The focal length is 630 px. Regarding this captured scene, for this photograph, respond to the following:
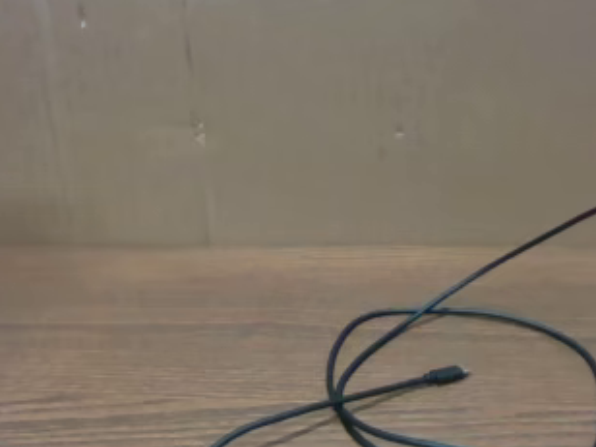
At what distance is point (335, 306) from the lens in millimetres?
523

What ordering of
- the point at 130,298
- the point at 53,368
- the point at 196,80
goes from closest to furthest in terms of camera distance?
the point at 53,368 → the point at 130,298 → the point at 196,80

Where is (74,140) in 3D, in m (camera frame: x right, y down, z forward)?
(-0.223, -0.082, 0.642)

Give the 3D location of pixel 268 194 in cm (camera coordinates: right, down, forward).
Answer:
(-2.9, -2.8, 63.6)

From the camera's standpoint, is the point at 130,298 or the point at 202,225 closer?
the point at 130,298

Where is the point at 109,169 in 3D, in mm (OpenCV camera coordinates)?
(-190, -54, 648)

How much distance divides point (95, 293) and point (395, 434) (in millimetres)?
322

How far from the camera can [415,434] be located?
37.1 cm

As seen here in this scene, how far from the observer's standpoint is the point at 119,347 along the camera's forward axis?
48.5cm

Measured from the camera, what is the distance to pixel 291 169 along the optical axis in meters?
0.624

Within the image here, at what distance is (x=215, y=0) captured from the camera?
578 mm

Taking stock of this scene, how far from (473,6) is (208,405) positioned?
400 mm

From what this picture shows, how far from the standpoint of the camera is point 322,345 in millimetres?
470

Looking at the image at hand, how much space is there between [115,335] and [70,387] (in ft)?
0.230

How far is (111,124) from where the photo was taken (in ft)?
2.072

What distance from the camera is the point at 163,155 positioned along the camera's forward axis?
63.6 cm

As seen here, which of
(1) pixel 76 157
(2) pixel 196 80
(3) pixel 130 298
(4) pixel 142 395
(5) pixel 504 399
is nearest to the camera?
(5) pixel 504 399

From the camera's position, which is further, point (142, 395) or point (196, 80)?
point (196, 80)

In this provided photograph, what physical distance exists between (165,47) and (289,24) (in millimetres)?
118

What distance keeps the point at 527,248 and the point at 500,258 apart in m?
0.043

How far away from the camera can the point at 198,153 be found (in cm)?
63.0

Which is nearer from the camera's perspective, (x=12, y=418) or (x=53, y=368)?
(x=12, y=418)

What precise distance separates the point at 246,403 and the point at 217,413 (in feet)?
0.067
